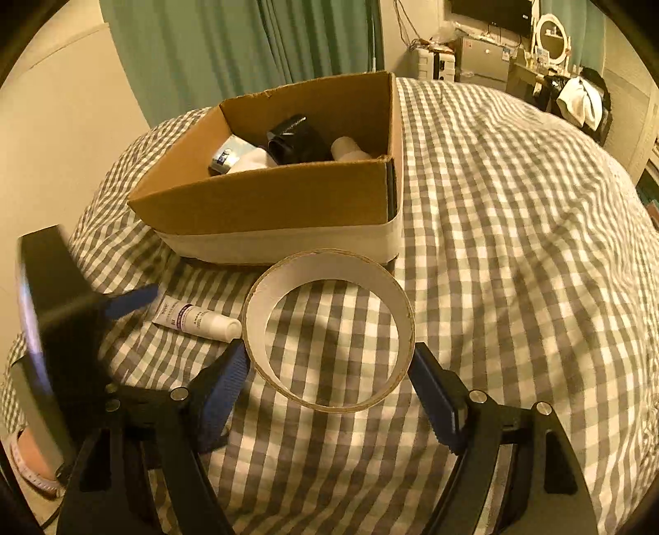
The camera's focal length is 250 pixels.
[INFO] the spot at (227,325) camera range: 19 centimetres
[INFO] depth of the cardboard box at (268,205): 15 centimetres
